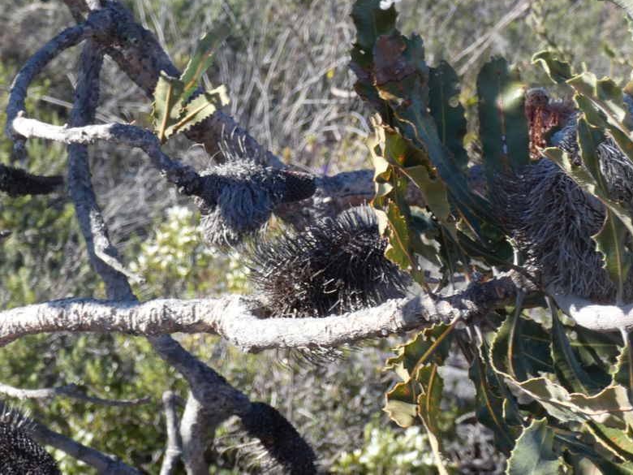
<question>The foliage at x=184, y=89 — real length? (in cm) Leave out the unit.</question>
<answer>9.7</answer>
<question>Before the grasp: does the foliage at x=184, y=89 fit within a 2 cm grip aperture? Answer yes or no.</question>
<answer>No</answer>
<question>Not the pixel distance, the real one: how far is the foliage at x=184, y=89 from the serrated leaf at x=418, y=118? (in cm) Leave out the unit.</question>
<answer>17.8</answer>
